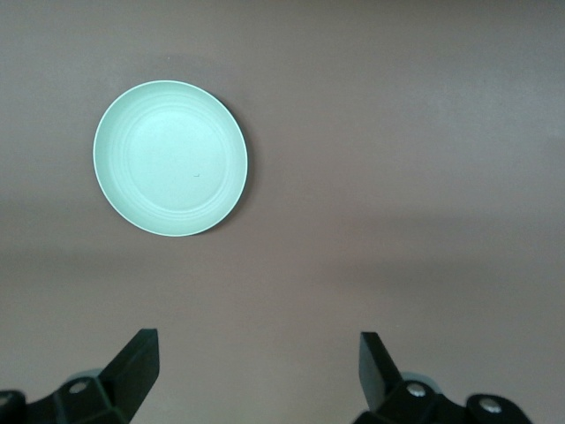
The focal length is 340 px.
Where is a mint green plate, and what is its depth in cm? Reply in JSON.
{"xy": [171, 154], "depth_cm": 51.4}
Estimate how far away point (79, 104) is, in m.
0.505
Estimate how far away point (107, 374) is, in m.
0.114
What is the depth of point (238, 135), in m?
0.496
